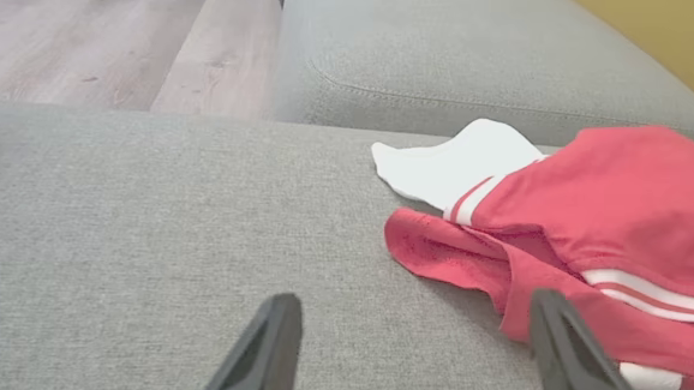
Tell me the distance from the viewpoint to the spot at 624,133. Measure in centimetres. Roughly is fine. 31 cm
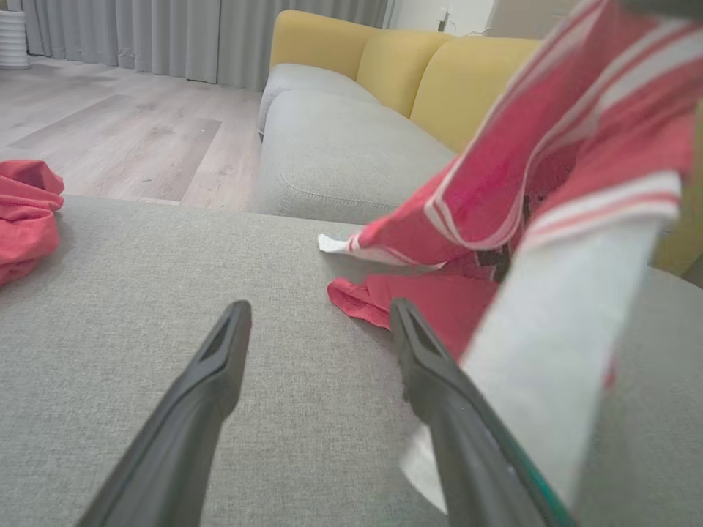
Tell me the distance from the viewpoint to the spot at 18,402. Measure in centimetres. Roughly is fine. 17 cm
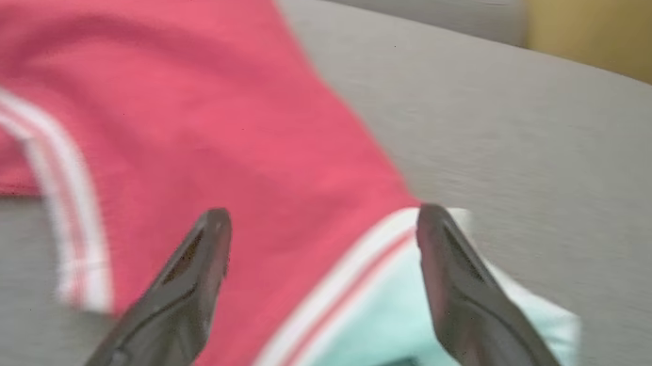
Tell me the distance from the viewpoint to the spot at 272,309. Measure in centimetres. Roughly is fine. 17 cm
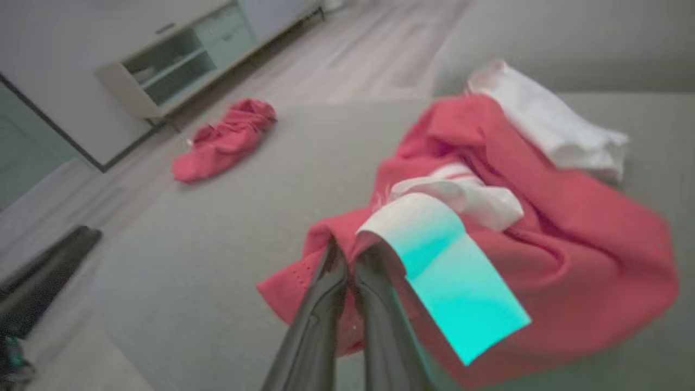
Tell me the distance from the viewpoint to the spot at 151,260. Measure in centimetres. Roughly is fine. 37 cm
